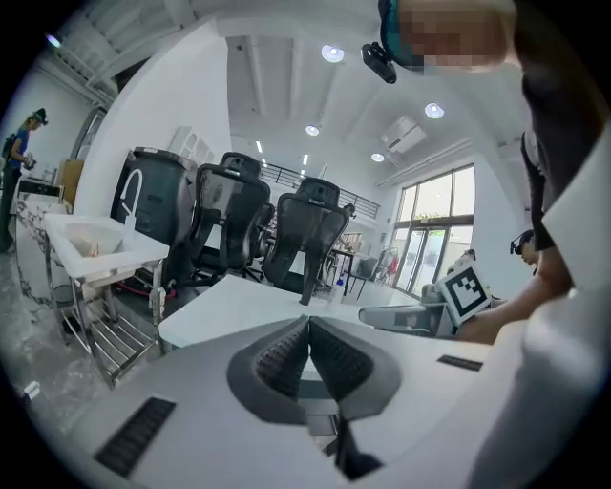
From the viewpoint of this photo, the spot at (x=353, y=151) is 5.31 m away.
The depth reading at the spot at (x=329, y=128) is 4.79 m.
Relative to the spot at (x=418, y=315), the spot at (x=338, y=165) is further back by 5.47 m.
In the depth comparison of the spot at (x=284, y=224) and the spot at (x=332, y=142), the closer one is the spot at (x=284, y=224).
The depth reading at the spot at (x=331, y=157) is 5.48 m.
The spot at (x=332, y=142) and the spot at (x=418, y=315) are 6.69 m apart.
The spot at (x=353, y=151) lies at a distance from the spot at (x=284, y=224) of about 6.13 m.
